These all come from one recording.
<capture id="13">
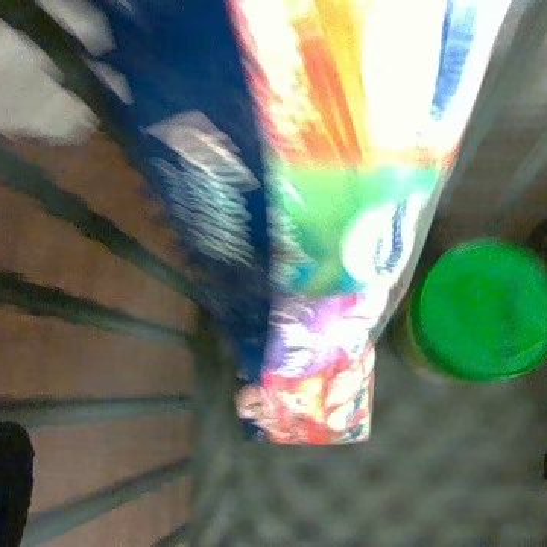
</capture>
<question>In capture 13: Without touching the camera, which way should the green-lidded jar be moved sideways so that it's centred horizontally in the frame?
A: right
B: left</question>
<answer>B</answer>
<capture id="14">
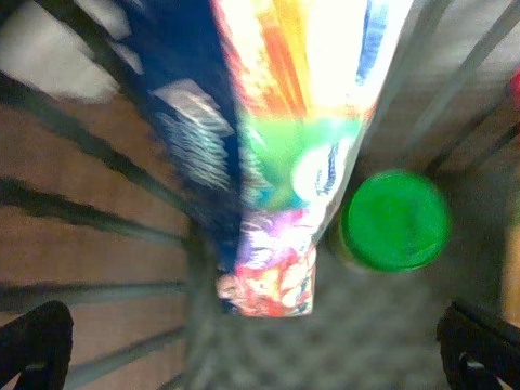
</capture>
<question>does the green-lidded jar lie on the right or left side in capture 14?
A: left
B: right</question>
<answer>B</answer>
